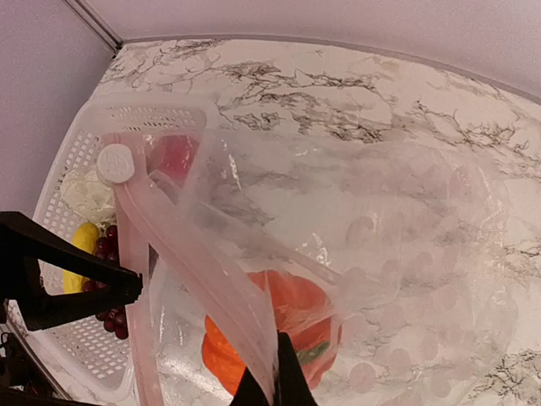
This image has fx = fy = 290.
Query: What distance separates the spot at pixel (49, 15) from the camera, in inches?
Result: About 17.5 in
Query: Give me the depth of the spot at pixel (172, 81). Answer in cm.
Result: About 47.7 cm
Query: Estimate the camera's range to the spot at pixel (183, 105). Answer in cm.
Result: About 30.5 cm
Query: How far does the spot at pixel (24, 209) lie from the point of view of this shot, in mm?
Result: About 525 mm
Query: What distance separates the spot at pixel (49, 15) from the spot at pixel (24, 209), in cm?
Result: About 45.5 cm
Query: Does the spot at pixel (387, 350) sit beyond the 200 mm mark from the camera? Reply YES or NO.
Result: YES
